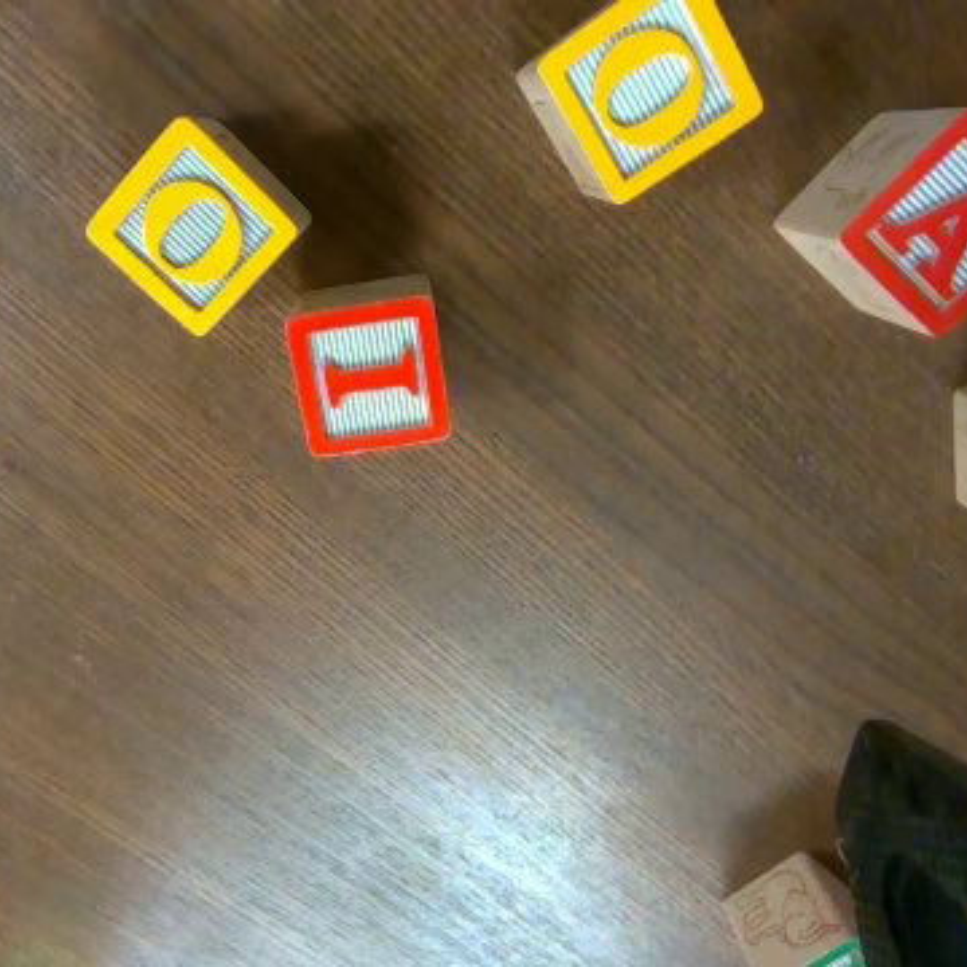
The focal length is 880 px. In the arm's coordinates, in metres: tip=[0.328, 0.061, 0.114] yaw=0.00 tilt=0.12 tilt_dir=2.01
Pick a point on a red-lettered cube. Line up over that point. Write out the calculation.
Red-lettered cube: pixel (363, 326)
Where the gripper would land: (380, 450)
Error right in the picture ≈ -0.003 m
Error up in the picture ≈ 0.036 m
Picture right, in the arm's axes = (cos(yaw), sin(yaw)) = (cos(0.00), sin(0.00)) = (1.000, 0.000)
Picture up, in the arm's axes = (-sin(yaw), cos(yaw)) = (0.000, 1.000)
Move = error right · picture right + error up · picture up = -0.003 · (1.000, 0.000) + 0.036 · (0.000, 1.000) = (-0.003, 0.036) m
Goal = tip + move = (0.328, 0.061) + (-0.003, 0.036) = (0.325, 0.097) m
Distance to move = √((-0.003)² + 0.036²) = 0.036 m
Lined up before moving (within 0.02 m)? 0.036 ≥ 0.02, so no
